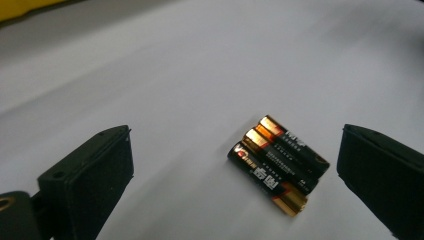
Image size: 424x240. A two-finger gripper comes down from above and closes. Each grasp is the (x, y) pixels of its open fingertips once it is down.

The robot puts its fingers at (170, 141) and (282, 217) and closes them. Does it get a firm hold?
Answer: No

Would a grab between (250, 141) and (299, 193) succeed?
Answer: No

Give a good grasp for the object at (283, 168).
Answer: [[244, 198], [301, 135]]

